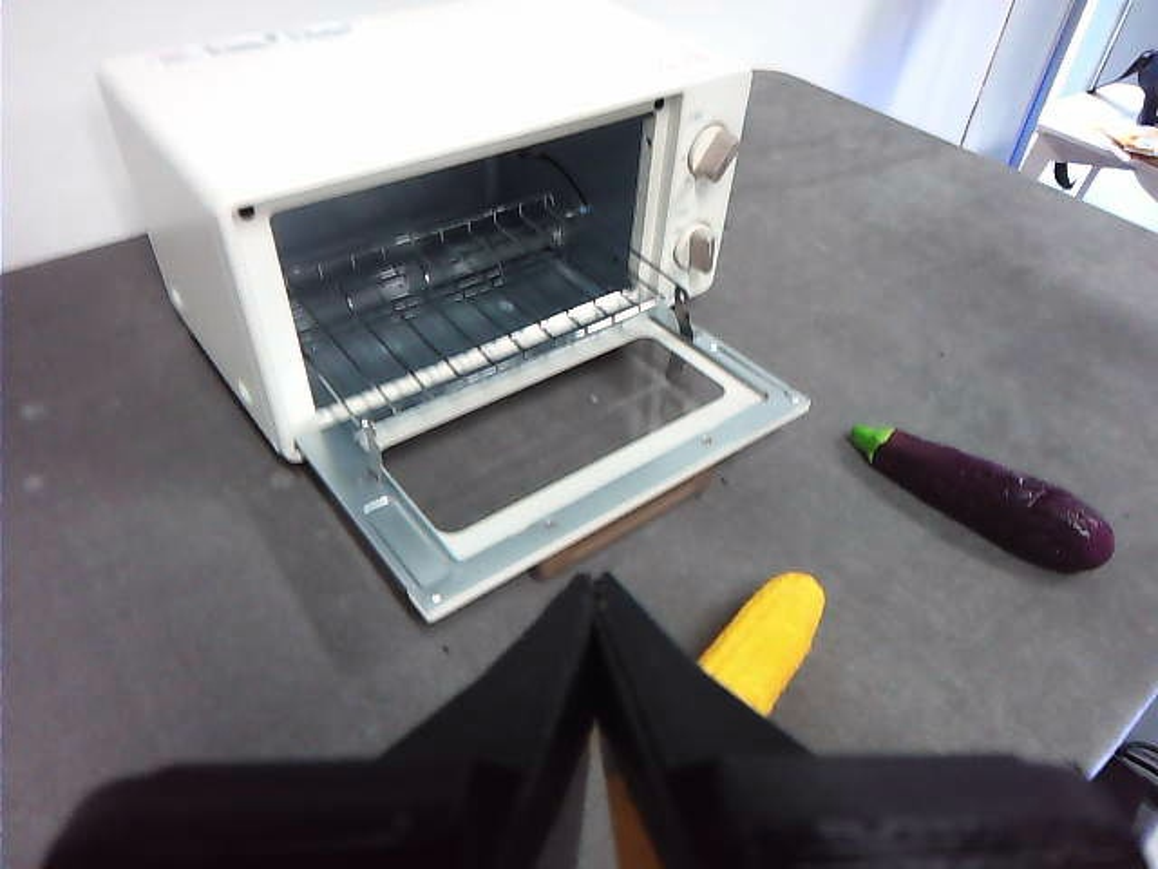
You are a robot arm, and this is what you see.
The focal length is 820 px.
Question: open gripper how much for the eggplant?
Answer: Approx. 4.3 cm.

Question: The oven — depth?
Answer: Approx. 47.9 cm.

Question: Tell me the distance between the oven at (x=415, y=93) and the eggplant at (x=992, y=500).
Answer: Approx. 42.5 cm.

